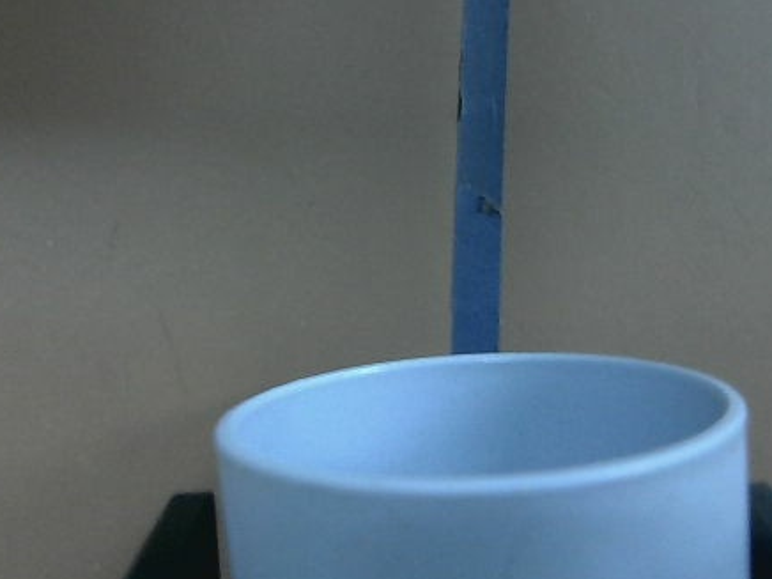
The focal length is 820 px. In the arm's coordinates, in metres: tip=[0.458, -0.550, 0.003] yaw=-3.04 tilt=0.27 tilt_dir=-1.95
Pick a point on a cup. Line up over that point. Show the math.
Cup: at (484, 493)
Where the gripper would land: (465, 507)
Offset right in the image ≈ -0.008 m (as if seen from straight overhead; perspective puts the point's pixel right of the landing spot)
Offset up in the image ≈ 0.014 m
Image right, in the arm's axes = (cos(yaw), sin(yaw)) = (cos(-3.04), sin(-3.04)) = (-0.995, -0.101)
Image up, in the arm's axes = (-sin(yaw), cos(yaw)) = (0.101, -0.995)
Move = offset right × image right + offset up × image up = -0.008 × (-0.995, -0.101) + 0.014 × (0.101, -0.995) = (0.009, -0.013) m
New position = tip + move = (0.458, -0.550) + (0.009, -0.013) = (0.467, -0.563) m
Length of the move = √(0.009² + (-0.013)²) = 0.016 m
Lined up to begin with (within 0.02 m)? 0.016 < 0.02, so yes
